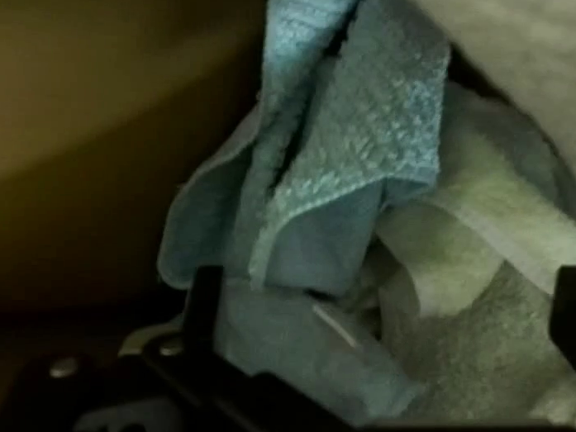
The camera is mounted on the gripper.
How far are the light-blue terry towel at (366, 128) and pixel (142, 91) from each other?

Close to 8.3 centimetres.

Give me the range from the camera to the light-blue terry towel at (366, 128).

About 19.6 centimetres.

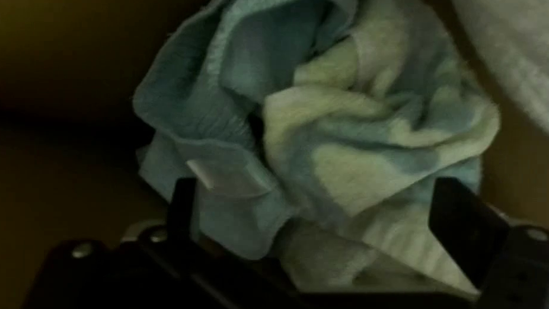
How far are the crumpled blue-grey cloth at (192, 91) and the cream-and-blue patterned cloth at (358, 168) from each other?

Close to 11.9 centimetres.

Give me the range from the camera to the crumpled blue-grey cloth at (192, 91).

About 26.1 centimetres.

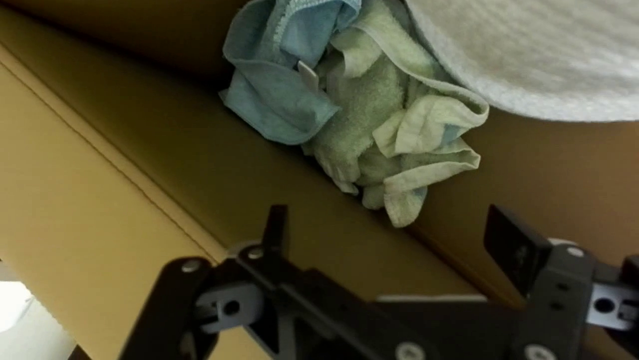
How far are pixel (217, 216) and the white basket at (548, 59) from each other?

Close to 22.2 centimetres.

Give me the range from the camera to pixel (217, 216).

About 17.4 centimetres.

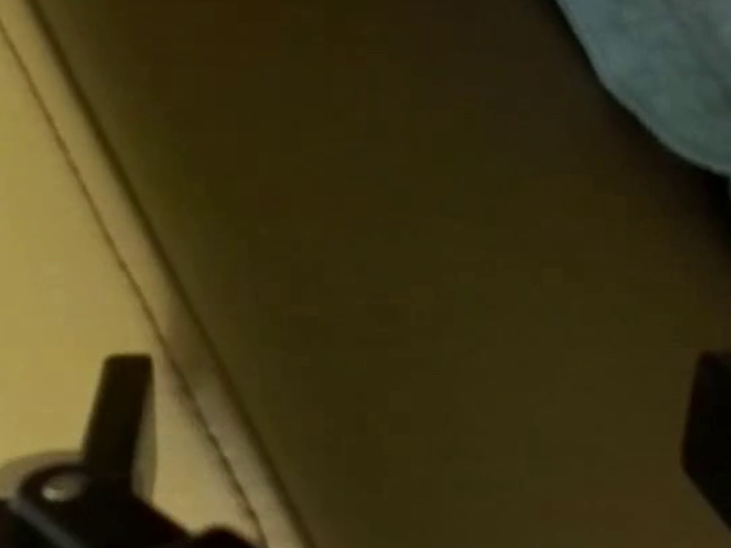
How far are pixel (520, 176) and pixel (65, 108) from each other?

Close to 12.6 centimetres.

Give me the range from the camera to the brown armchair at (344, 214).

About 19.1 centimetres.

